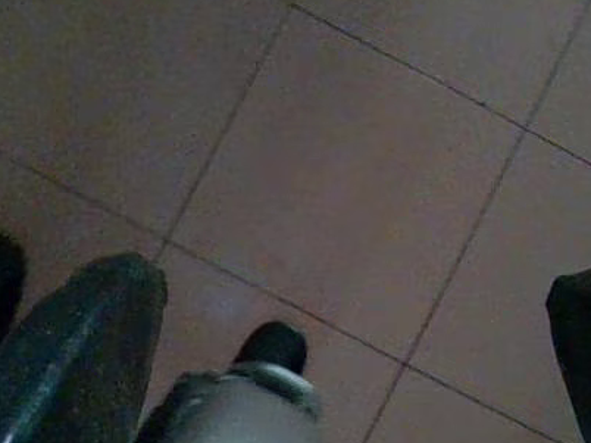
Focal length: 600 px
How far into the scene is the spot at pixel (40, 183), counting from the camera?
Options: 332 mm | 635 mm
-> 635 mm
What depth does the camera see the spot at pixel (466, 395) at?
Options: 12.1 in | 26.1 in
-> 26.1 in
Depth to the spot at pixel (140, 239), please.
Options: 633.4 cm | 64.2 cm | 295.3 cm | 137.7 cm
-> 64.2 cm
